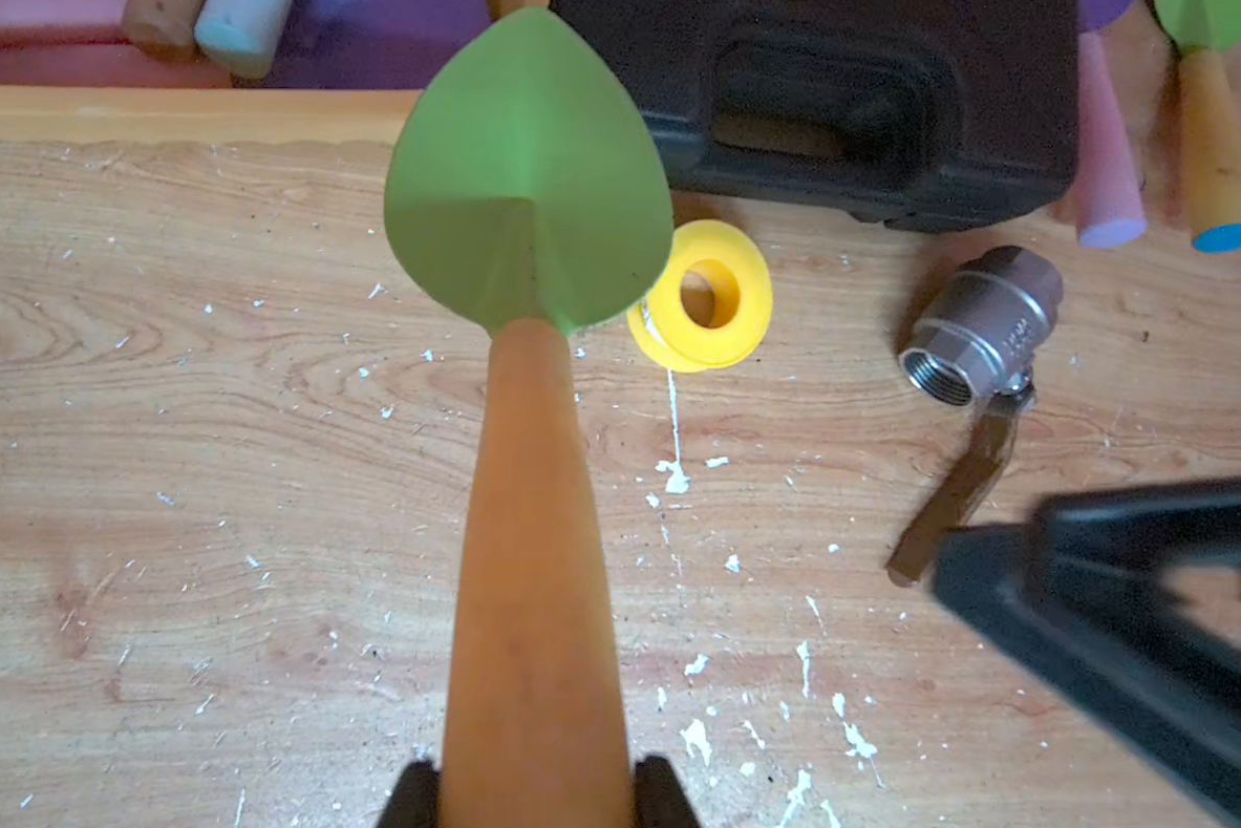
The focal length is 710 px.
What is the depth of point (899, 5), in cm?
26.8
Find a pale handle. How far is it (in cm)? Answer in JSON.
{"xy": [1215, 172], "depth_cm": 34.5}
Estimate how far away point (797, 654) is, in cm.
32.1
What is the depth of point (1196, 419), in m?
0.371
